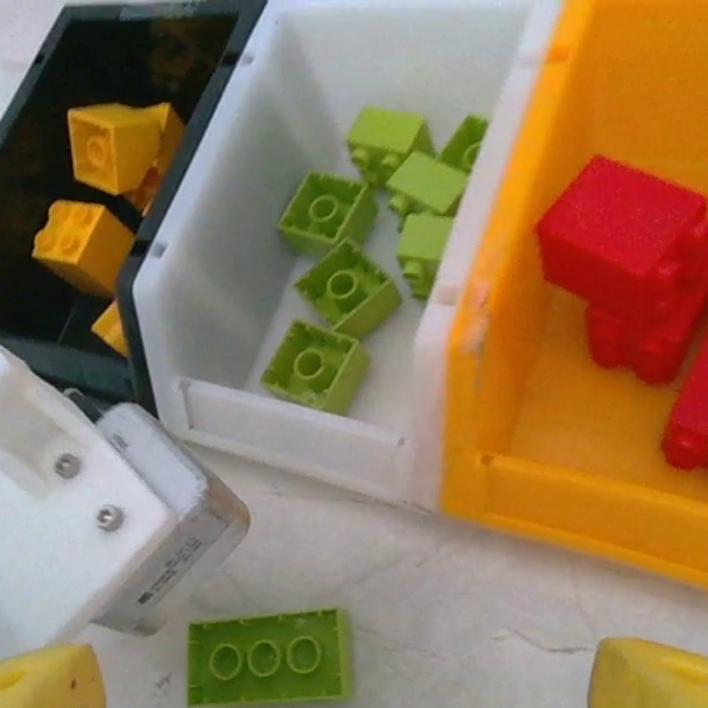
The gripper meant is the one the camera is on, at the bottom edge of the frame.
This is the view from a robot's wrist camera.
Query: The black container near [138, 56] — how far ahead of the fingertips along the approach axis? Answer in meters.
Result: 0.306 meters
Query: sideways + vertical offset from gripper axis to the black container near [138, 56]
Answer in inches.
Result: left by 3.8 inches, then up by 3.4 inches
